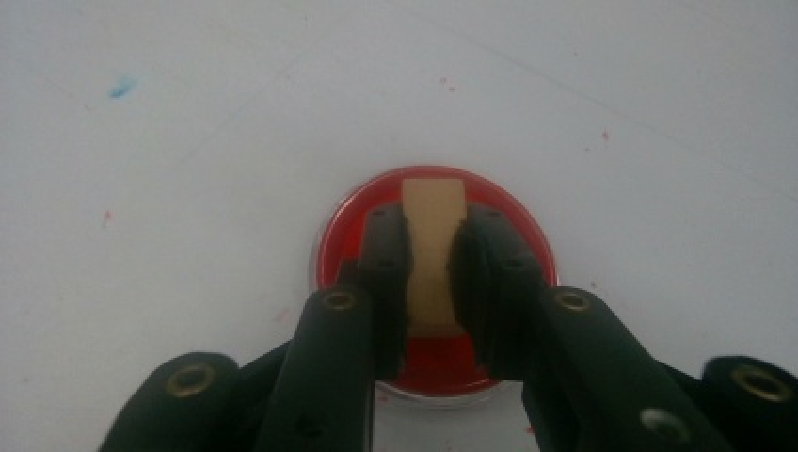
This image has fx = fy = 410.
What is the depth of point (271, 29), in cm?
19.1
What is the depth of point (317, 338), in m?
0.063
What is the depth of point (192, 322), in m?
0.130
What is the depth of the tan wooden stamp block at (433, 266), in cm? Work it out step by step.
Physical size ≈ 3.7 cm
Edges: (433, 179), (433, 338)
Apparent size = 338 - 179 = 159 px
Depth = focal length · physical size / apparent size = 410 · 3.7 / 159 = 9.5 cm
